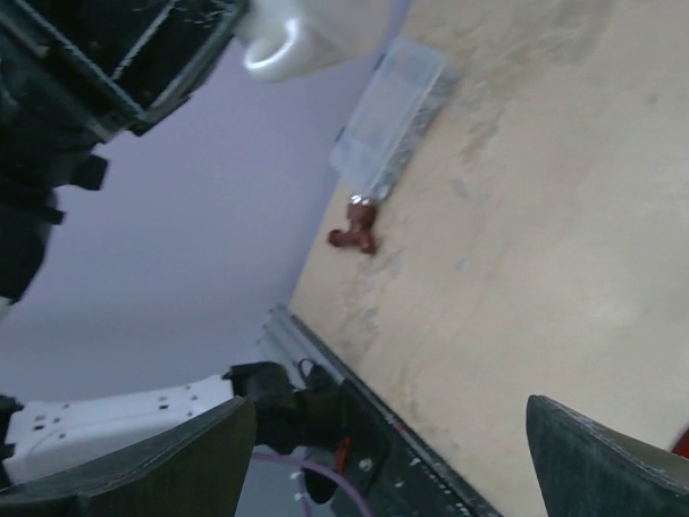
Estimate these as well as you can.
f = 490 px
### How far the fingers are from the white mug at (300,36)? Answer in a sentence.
It measures 0.164m.

